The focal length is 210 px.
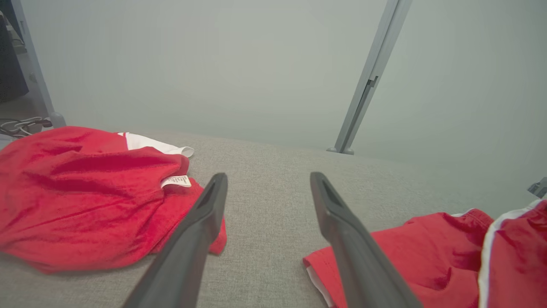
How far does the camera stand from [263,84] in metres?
0.65

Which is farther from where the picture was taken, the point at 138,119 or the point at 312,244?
the point at 138,119

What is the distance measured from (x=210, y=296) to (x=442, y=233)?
275 millimetres

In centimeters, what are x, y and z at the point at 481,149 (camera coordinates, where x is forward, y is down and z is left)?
(79.7, -0.8, -82.5)

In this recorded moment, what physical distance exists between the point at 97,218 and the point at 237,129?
22.13 inches

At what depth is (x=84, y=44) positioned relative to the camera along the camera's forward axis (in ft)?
1.87

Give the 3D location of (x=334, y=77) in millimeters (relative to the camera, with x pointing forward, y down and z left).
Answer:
(646, -224, -192)

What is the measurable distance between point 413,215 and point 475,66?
66.1 centimetres

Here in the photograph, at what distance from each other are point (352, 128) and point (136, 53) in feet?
2.36

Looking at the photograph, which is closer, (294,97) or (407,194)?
(407,194)

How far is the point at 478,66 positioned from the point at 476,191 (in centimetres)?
47.9

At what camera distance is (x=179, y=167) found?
0.820ft

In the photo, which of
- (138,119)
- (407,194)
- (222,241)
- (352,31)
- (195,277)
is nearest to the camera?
(195,277)

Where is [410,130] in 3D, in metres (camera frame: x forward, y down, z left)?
(0.761, -0.073, -0.507)

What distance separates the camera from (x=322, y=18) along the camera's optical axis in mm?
561

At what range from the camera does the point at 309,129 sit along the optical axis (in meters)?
0.73

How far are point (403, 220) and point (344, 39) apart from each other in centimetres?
51.1

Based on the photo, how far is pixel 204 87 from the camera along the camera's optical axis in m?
0.65

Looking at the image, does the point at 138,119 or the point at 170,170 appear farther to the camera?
the point at 138,119

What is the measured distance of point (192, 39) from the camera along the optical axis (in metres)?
0.58

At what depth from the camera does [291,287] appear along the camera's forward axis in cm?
19.1

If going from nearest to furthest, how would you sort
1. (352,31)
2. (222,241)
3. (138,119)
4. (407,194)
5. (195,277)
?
(195,277) < (222,241) < (407,194) < (352,31) < (138,119)

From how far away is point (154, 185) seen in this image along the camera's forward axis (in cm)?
20.7
